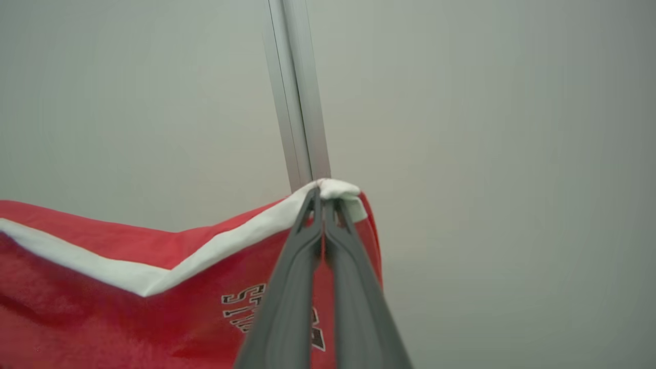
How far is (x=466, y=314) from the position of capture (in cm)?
37.5

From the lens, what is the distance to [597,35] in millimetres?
271

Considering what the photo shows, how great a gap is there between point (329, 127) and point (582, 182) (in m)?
0.340

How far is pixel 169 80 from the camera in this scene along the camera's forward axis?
0.390 meters

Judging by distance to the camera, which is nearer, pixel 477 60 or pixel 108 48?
pixel 477 60

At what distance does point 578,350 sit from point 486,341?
0.139 m

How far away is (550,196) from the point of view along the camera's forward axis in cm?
31.9

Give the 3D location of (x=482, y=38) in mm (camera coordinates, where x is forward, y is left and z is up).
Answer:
(297, -190, 175)

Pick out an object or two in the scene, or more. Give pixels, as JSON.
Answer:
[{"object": "garment", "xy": [102, 307]}]

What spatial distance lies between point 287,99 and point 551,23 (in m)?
0.342

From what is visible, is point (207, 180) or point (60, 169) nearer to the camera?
point (207, 180)

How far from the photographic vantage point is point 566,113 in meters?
0.295

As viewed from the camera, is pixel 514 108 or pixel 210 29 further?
pixel 210 29

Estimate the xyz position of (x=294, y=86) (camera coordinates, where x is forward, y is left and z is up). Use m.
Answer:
(0.363, 0.046, 0.138)

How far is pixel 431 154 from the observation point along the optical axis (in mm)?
337

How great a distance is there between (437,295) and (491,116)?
269 mm

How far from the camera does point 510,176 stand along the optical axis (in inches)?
12.73

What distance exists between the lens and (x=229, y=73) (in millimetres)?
372
